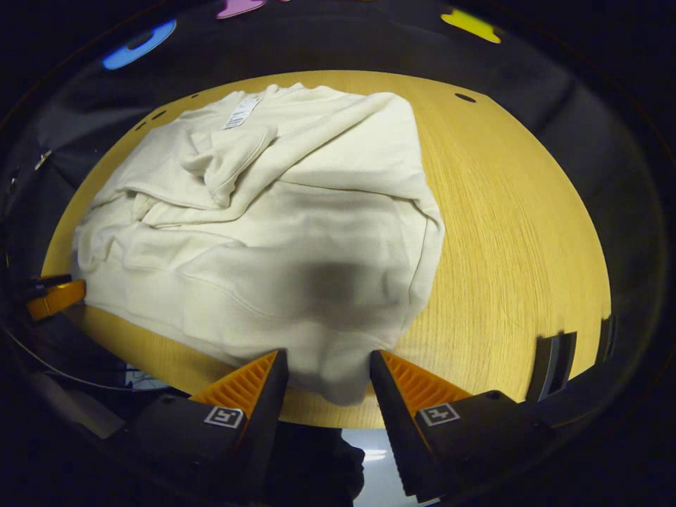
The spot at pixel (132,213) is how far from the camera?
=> 180 millimeters
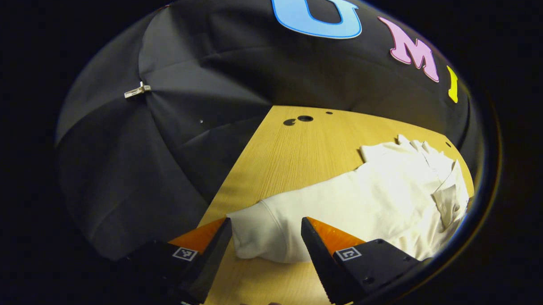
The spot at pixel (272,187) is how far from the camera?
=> 240 millimeters
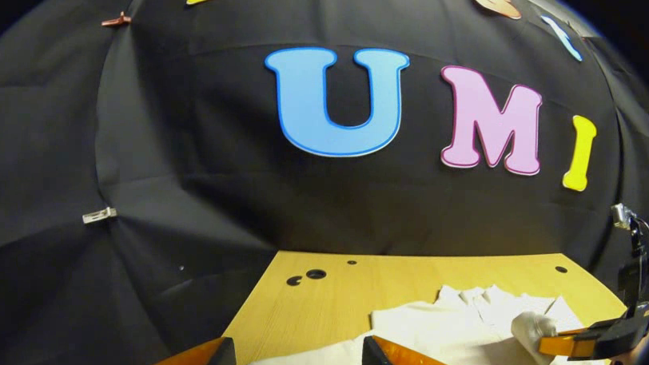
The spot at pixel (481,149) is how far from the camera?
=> 600 millimeters
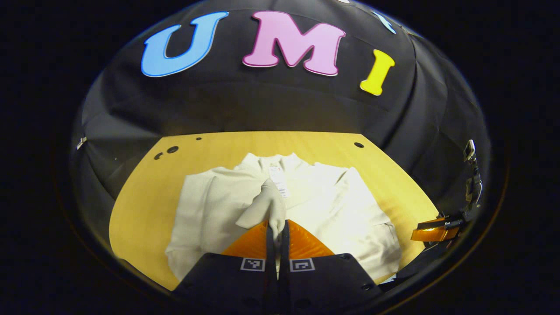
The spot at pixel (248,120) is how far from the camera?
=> 555 millimeters
